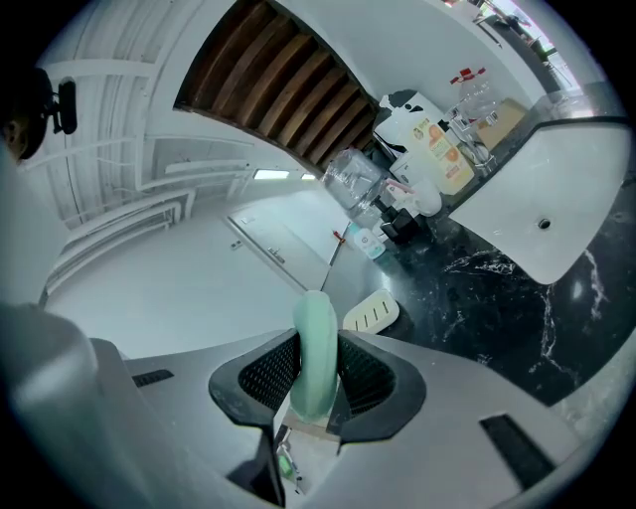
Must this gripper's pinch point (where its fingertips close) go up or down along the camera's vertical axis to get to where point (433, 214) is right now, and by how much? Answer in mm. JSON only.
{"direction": "up", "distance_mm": 155}

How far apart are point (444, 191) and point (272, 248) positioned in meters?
2.325

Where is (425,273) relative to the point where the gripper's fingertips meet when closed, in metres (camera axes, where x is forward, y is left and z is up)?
(0.117, -0.189, 0.021)

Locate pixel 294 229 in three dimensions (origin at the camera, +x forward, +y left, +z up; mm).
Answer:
(3051, 498, 538)

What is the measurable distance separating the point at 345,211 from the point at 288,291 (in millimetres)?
1350

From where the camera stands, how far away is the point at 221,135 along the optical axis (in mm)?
1277

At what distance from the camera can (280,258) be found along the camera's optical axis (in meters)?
2.339

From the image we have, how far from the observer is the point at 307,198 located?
4.452 m

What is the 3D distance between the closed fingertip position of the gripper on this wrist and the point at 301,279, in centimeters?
229.4

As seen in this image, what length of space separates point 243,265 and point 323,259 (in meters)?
1.616

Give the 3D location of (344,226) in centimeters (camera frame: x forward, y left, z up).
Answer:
(496.7, -86.1, 98.0)

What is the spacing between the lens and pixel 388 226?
1.213 feet

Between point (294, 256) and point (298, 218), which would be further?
point (298, 218)

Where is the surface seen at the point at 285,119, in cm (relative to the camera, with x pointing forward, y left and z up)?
(136.0, 38.0, 155.6)

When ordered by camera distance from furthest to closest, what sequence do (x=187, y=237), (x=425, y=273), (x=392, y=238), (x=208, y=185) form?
(x=208, y=185) > (x=187, y=237) > (x=392, y=238) > (x=425, y=273)

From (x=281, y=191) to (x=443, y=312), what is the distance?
4.143 m

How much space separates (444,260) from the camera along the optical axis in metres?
0.205

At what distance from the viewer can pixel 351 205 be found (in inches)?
52.69

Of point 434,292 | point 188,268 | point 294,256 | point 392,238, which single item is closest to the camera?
point 434,292

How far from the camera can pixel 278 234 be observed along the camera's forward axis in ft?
8.687

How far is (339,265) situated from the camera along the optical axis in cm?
277.9

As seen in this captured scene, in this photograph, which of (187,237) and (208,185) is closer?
(187,237)

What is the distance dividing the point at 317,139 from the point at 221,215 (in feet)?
5.879

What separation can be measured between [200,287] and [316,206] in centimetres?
384.5

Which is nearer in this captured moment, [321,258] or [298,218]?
[321,258]

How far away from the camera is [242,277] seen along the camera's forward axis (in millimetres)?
1765

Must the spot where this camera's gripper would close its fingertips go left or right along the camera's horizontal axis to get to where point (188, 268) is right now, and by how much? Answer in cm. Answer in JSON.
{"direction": "left", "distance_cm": 144.3}
